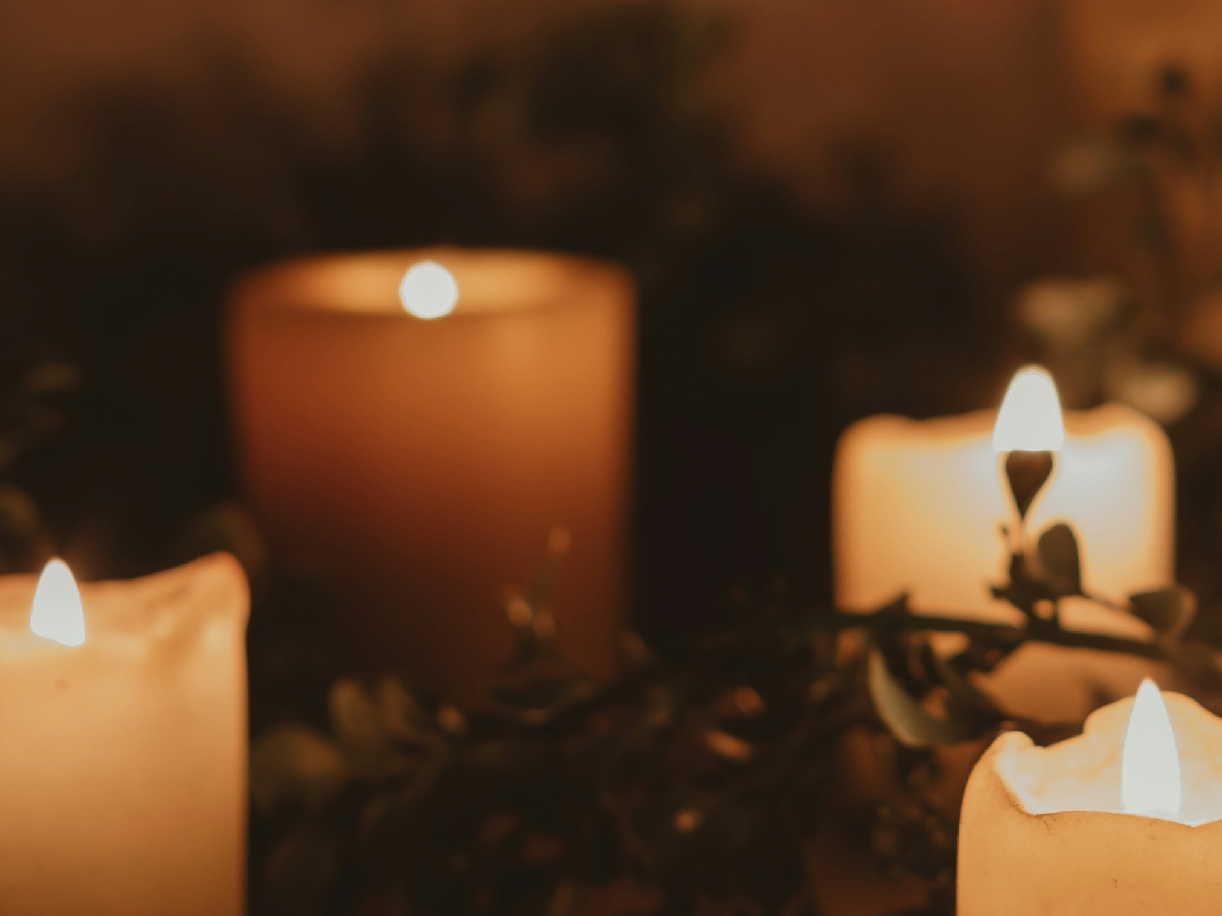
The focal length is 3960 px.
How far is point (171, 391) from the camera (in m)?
0.745
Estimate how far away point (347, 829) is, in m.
0.579
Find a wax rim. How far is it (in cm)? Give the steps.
Pixel: (471, 271)
Endpoints: (235, 291), (628, 277)
Span in pixels = sqrt((628 - 235)**2 + (291 - 277)**2) = 393 px
Real span ~ 7.0 cm
Distance from the camera = focal length * real span / span in pixels = 3960 * 7.0 / 393 = 70.5 cm
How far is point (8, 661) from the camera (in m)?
0.547
